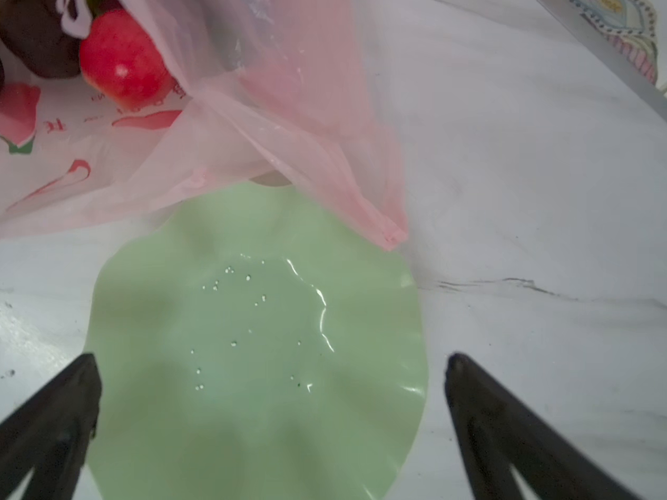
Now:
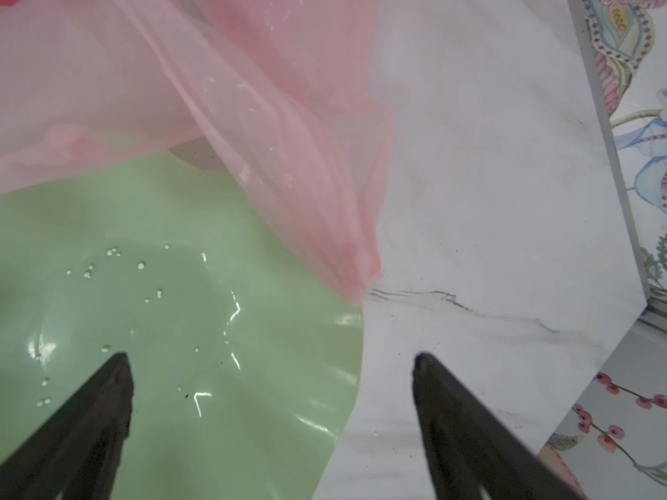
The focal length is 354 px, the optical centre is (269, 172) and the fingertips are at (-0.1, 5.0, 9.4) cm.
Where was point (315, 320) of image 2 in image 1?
[383, 297]
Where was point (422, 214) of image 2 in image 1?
[470, 209]
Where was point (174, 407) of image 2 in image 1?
[290, 393]
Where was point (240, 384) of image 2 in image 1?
[337, 366]
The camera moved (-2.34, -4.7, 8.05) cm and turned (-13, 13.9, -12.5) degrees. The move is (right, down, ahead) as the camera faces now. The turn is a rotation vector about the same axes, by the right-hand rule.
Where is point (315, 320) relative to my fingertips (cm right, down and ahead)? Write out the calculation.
Match in image 1: (383, 297)
Lens distortion: small
Corrected for the turn = (383, 297) rotated by (13, -13.9, 12.5) degrees = (272, 220)
Shift in y = 220 - 320 = -100 px
Pixels from centre = 220 - 172 = 48 px
Depth = (focal length × move down - pixels from centre × move ahead) / shift = (354 × (-4.7) - 48 × 8.05) / (-100) = (-1663.8 - 386.4) / (-100) = -2050.2 / (-100) = 20.5 cm
Right of the camera ≈ 2.7 cm
Down from the camera ≈ 8.0 cm
Offset = (right, down, depth) - fingertips = (2.7, 8.0, 20.5) - (-0.1, 5.0, 9.4) = (2.8, 3.0, 11.1) cm
Is that point where the fingertips would close? no
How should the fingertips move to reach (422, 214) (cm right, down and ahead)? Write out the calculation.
Match in image 1: (470, 209)
Lens distortion: small
Corrected for the turn = (470, 209) rotated by (13, -13.9, 12.5) degrees = (365, 159)
Shift in x = 365 - 422 = -57 px
Pixels from centre = 365 - 269 = 96 px
Depth = (focal length × move right - pixels from centre × move ahead) / shift = (354 × (-2.34) - 96 × 8.05) / (-57) = (-828.36 - 772.8) / (-57) = -1601.16 / (-57) = 28.1 cm
Right of the camera ≈ 12.1 cm
Down from the camera ≈ 3.1 cm
Offset = (right, down, depth) - fingertips = (12.1, 3.1, 28.1) - (-0.1, 5.0, 9.4) = (12.2, -1.9, 18.7) cm
Is that point where the fingertips would close? no
